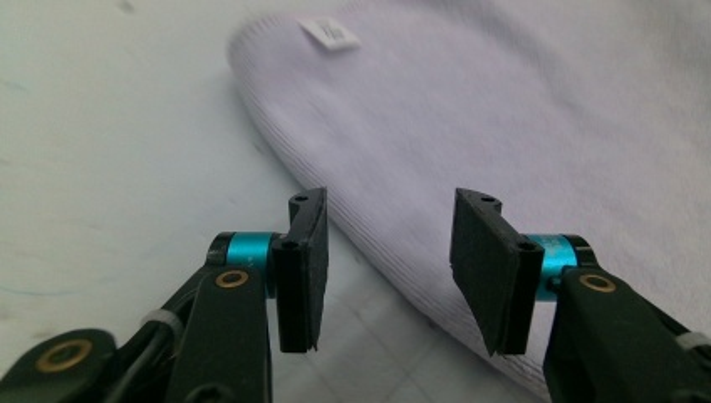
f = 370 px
- What's the straight distance from the point at x=36, y=319 over to the point at x=658, y=293?
1) 120 millimeters
2) 325 millimeters
3) 197 millimeters
4) 536 millimeters
- 3
- distance from camera to the point at x=658, y=293?
1) 125 millimeters
2) 76 millimeters
- 1
- 150 millimeters — is the point at x=36, y=319 closer than that to the camera?
1) Yes
2) No
- 1
